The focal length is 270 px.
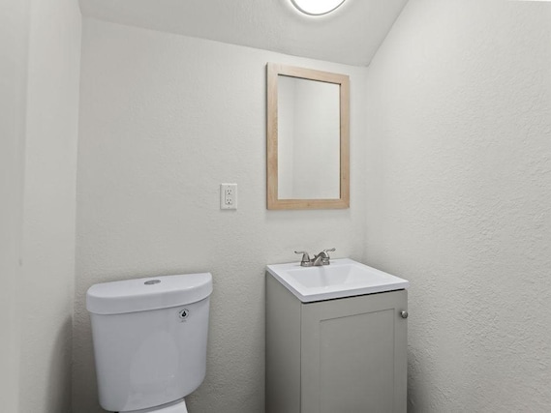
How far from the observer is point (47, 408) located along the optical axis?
2.75 feet

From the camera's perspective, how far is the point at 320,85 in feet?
4.56

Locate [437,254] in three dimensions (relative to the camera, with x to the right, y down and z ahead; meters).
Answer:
(0.63, 0.19, 1.04)

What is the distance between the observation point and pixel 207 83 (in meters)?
1.24

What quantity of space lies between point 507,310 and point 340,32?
131 centimetres

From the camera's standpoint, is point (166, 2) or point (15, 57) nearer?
point (15, 57)

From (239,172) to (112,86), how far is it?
0.61 meters

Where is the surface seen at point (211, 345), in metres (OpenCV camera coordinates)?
(-0.29, 0.63, 1.23)

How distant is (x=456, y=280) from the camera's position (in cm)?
96

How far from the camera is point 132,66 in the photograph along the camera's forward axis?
1.15 m

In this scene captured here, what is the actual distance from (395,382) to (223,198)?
3.32 feet

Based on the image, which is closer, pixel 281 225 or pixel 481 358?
pixel 481 358

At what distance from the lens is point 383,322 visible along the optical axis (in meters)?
1.00

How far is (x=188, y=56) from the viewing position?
1218 millimetres

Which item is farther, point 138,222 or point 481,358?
point 138,222

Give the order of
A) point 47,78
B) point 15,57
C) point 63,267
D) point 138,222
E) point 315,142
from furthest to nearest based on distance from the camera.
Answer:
1. point 315,142
2. point 138,222
3. point 63,267
4. point 47,78
5. point 15,57

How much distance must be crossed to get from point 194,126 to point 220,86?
224mm

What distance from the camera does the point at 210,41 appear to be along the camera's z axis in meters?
1.24

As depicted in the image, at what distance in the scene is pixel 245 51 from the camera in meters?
1.29

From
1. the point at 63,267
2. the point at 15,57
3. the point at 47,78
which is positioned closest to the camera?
the point at 15,57

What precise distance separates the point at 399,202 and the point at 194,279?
96 centimetres

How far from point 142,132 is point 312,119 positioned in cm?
79

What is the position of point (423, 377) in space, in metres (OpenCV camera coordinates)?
(0.61, 0.70, 1.09)
